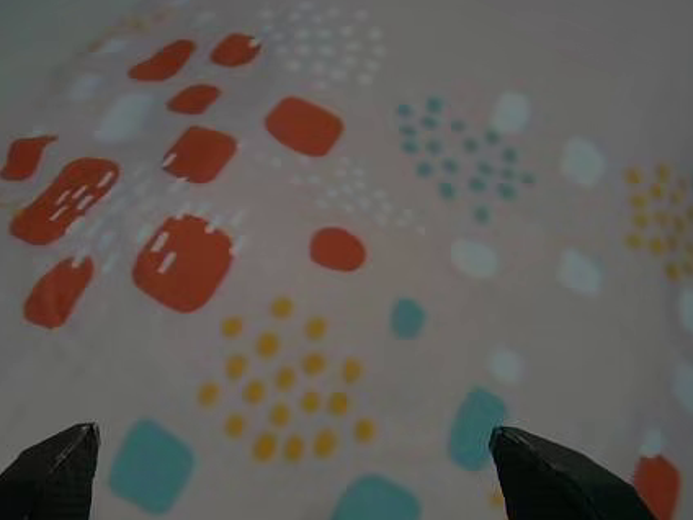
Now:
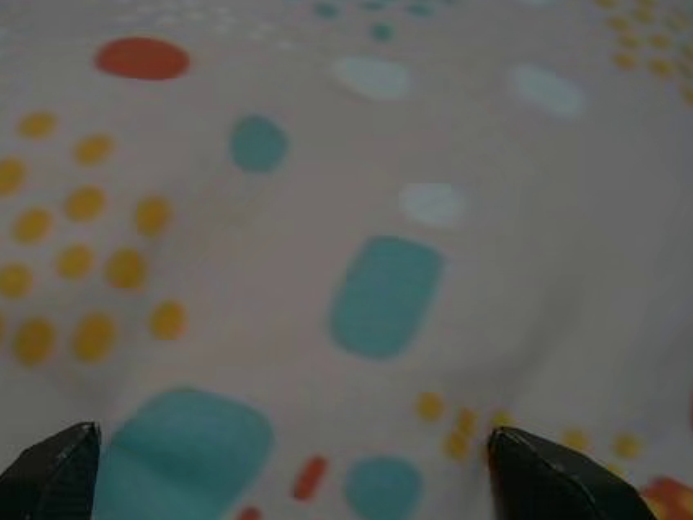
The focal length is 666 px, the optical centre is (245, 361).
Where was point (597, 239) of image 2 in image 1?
[589, 399]
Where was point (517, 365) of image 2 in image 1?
hidden
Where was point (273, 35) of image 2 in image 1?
[412, 220]
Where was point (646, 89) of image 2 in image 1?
[643, 267]
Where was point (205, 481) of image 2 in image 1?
out of view
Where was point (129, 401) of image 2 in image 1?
[345, 490]
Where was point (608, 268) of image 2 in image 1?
[592, 419]
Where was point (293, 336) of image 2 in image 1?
[426, 460]
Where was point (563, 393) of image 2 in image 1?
hidden
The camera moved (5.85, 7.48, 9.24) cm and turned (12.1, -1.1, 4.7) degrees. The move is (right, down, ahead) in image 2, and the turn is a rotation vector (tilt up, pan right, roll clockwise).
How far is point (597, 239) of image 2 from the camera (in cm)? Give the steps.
In image 1: (589, 399)
Lens distortion: small
With the camera's turn undone = (589, 399) rotated by (-12.1, 1.1, -4.7) degrees = (624, 514)
Disparity in y = 514 − 239 = 275 px
Pixels from centre = 514 − 361 = 153 px
Depth = (focal length × move down − pixels from centre × move ahead) / disparity = (666 × 7.48 − 153 × 9.24) / 275 = (4981.68 − 1413.72) / 275 = 3567.96 / 275 = 13.0 cm
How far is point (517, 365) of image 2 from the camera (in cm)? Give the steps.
In image 1: hidden, so can't triangulate
Depth ≈ 11.1 cm
